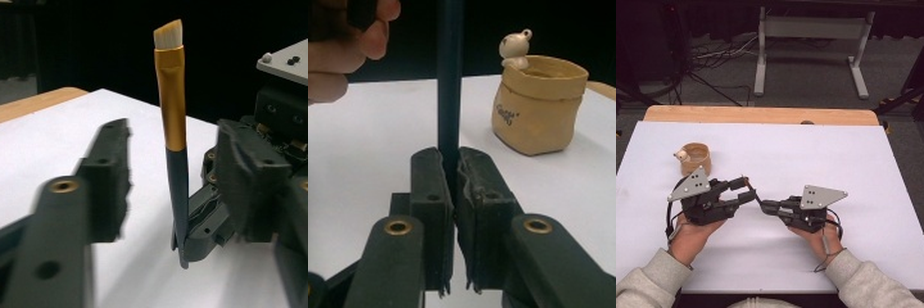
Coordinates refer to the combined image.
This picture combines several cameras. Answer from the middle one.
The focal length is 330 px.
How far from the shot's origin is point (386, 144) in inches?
12.43

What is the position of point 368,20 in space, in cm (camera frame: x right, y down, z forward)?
(-4.7, -6.7, 15.7)

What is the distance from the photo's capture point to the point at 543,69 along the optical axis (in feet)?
1.127

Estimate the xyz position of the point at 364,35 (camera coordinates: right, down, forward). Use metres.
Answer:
(-0.052, -0.063, 0.166)

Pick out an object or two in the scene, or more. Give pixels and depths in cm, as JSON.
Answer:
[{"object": "pot", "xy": [538, 105], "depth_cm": 29.6}]

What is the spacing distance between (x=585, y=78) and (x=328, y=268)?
0.251 m

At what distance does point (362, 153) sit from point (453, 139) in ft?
0.747

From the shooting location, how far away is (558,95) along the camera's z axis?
29.0 centimetres

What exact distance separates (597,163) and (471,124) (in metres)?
0.133

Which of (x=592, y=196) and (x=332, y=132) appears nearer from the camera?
(x=592, y=196)

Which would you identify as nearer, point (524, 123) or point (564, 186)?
point (564, 186)

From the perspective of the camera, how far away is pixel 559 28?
1102 mm

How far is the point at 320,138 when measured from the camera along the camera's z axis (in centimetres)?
31.3

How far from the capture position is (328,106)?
38.4 cm

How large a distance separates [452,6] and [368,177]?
0.206 meters

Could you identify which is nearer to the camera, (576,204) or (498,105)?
(576,204)

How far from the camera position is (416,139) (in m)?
0.330

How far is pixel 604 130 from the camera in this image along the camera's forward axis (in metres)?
0.389
